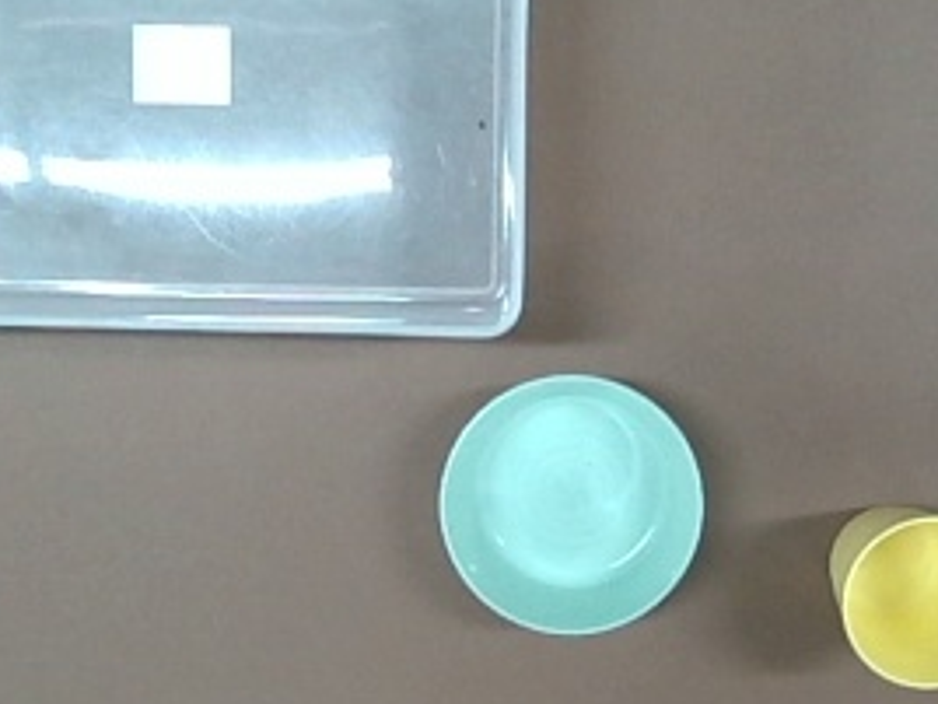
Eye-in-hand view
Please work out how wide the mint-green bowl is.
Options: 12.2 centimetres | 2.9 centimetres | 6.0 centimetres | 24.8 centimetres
12.2 centimetres
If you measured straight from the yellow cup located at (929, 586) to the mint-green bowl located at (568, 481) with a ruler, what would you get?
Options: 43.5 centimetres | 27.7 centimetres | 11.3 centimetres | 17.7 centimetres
17.7 centimetres
